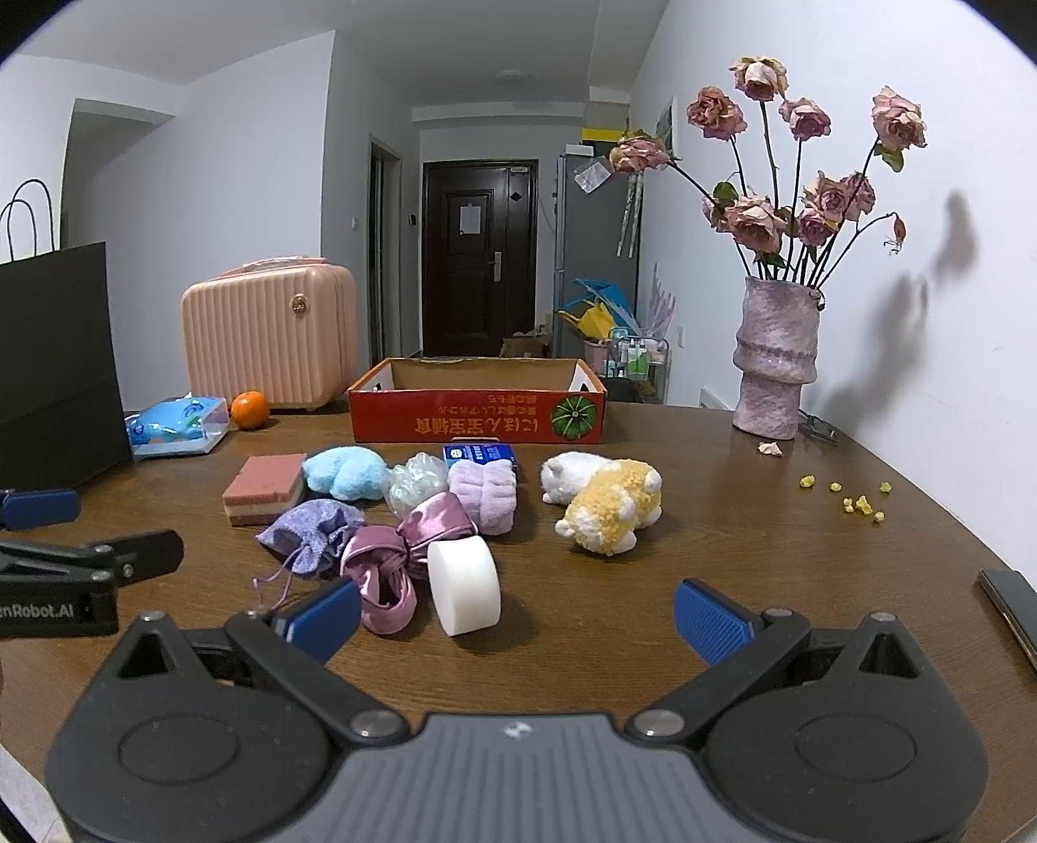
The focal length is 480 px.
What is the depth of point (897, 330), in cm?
56.5
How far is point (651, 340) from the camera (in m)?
2.13
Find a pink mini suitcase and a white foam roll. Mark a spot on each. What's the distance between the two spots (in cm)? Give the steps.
Pink mini suitcase: pixel (271, 326), depth ≈ 66.9 cm
White foam roll: pixel (462, 572), depth ≈ 27.6 cm
Offset across the image ≈ 45.7 cm
Depth offset = 66.9 - 27.6 = 39.3 cm
Total distance = √(offset across the image² + depth offset²) = √(45.7² + 39.3²) = 60.3 cm
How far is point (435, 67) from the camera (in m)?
2.81
